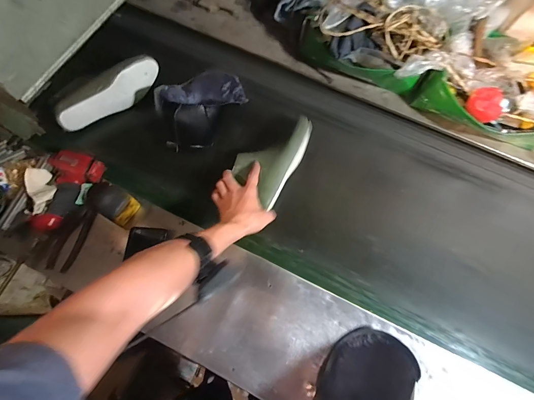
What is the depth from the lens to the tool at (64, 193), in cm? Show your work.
Edge pixels: (30, 225), (100, 161)
Real size across the view ≈ 19.6 cm
Size in the image = √((100 - 30)² + (225 - 161)²) = 95 px
Focal length ≈ 310 px
Depth = focal length × real size / size in the image = 310 × 19.6 / 95 = 64.0 cm
